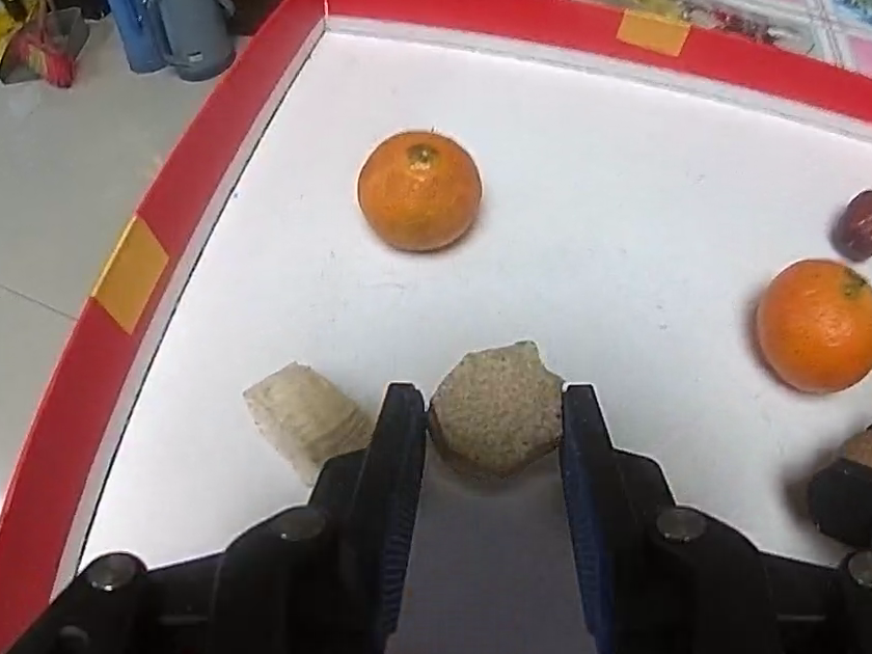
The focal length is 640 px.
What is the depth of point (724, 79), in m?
0.228
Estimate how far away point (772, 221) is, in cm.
19.6
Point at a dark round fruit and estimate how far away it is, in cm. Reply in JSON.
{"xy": [869, 216], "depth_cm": 18.1}
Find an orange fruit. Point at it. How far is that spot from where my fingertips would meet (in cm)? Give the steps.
Where the fingertips would meet: pixel (489, 404), depth ~ 13.1 cm
Orange fruit: pixel (419, 179), depth ~ 15.8 cm
Forward = object depth - fingertip depth = 15.8 - 13.1 = 2.7 cm
Right of the fingertips ~ -1.7 cm
Down from the fingertips ~ -4.9 cm
Total distance = sqrt(forward**2 + right**2 + down**2) = sqrt(2.7**2 + (-1.7)**2 + (-4.9)**2) = 5.8 cm
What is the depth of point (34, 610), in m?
0.095
